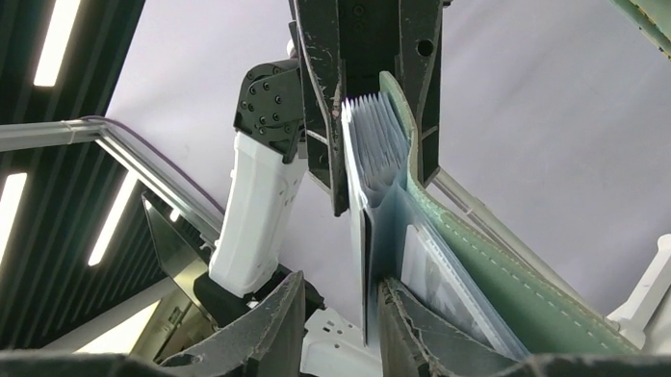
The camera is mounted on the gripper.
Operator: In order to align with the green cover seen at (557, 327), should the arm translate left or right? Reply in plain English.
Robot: Relative to the gripper, the green cover seen at (557, 327) is on the right.
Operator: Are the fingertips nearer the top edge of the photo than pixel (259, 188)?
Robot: No.
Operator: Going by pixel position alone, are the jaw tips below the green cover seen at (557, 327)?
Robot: No.
